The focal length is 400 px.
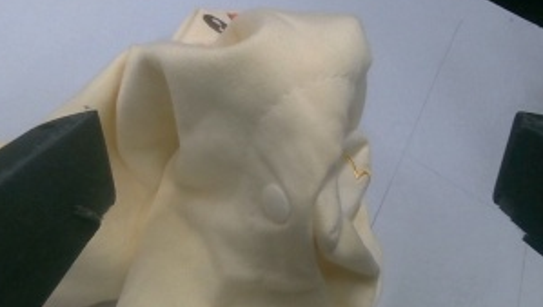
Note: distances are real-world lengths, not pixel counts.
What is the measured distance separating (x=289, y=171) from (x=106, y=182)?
39mm

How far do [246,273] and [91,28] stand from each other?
0.222 metres

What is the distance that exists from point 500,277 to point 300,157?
0.655 ft

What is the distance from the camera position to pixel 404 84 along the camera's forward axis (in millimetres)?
298

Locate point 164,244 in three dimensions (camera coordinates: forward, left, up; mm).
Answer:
(125, 34, -29)

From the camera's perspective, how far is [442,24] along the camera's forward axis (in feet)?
1.163

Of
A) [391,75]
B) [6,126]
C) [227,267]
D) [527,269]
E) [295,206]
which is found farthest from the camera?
[391,75]

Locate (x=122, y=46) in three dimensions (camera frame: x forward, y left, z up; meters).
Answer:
(0.258, 0.097, 0.070)

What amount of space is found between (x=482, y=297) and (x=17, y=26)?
32.0 cm

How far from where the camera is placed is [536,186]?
7.5 centimetres

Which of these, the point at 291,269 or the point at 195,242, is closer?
the point at 291,269

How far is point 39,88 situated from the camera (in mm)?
226

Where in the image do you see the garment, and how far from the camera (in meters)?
(253, 217), 0.099 meters

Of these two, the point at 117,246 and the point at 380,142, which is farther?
the point at 380,142

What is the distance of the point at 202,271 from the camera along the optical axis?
0.119 m

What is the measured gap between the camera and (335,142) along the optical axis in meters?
0.090

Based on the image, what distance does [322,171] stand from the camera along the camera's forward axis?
8.8 cm

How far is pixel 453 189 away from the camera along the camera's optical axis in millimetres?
252
